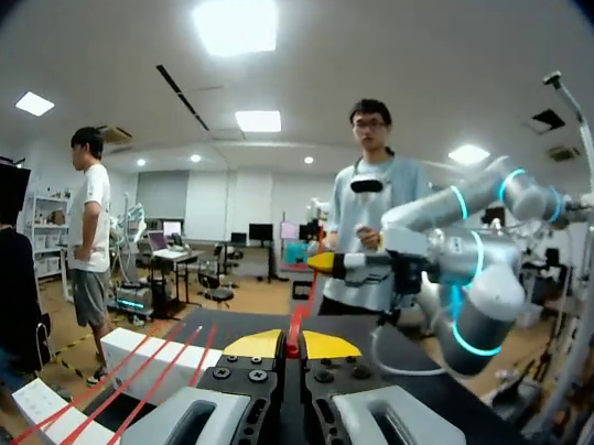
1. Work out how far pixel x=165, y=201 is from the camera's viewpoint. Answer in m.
~4.930 metres
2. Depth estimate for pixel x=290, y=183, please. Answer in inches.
~200.2 inches
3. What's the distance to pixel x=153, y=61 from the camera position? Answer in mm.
~1499 millimetres
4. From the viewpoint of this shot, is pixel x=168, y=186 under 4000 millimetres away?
nope
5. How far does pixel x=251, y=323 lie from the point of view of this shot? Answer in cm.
~68.5 centimetres
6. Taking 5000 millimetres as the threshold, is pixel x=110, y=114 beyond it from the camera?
nope
